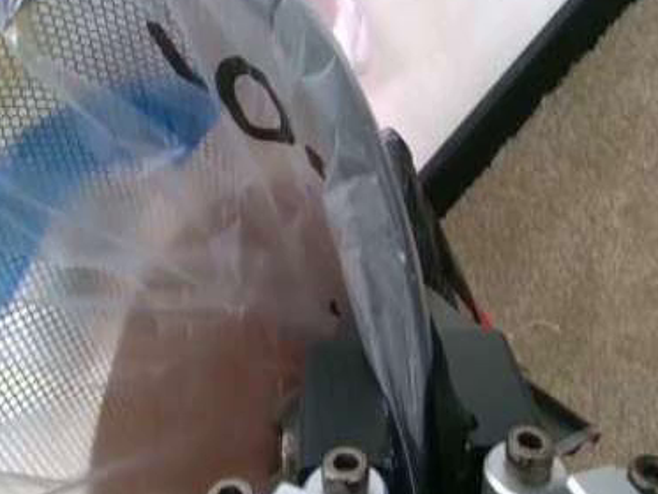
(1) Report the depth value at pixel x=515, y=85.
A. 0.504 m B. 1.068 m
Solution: A
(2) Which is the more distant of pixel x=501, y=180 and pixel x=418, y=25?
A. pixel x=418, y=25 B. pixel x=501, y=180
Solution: B
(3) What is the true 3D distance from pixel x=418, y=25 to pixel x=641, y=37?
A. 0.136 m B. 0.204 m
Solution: B
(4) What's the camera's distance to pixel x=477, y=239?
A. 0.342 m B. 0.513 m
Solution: B
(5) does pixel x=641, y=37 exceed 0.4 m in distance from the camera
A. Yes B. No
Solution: A
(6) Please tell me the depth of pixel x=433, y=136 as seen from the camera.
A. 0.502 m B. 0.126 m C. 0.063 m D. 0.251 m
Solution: A
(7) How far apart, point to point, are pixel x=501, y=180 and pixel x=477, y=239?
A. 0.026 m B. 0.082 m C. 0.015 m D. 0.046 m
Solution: D
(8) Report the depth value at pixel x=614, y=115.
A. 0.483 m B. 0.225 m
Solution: A
